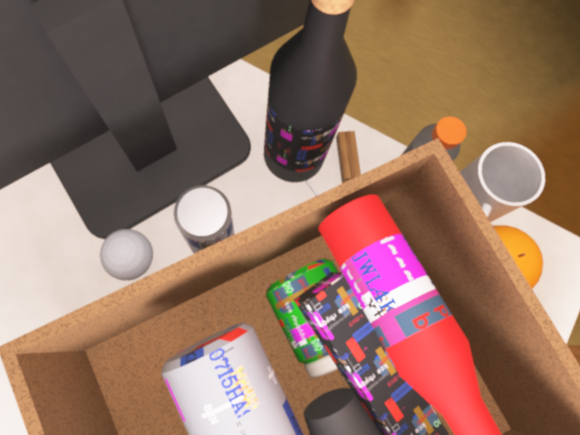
So how far away from us is the block at (348, 155) in this picture? Tell me briefly.
=> About 59.1 cm from the camera.
The mug at (504, 178) closer than the can at (203, 217)? Answer yes or no.
=> No.
Tell me how far into the scene the monitor at (27, 110) sits, measured from the camera. Tell me briefly.
=> The monitor at (27, 110) sits about 40.5 cm away.
Identify whichever of the point at (508, 19) and the point at (81, 421) lies farther from the camera. Tell me briefly.
=> That's the point at (508, 19).
So how far away from us is the point at (377, 311) in this picture? Tell me briefly.
=> It's about 39.2 cm away.
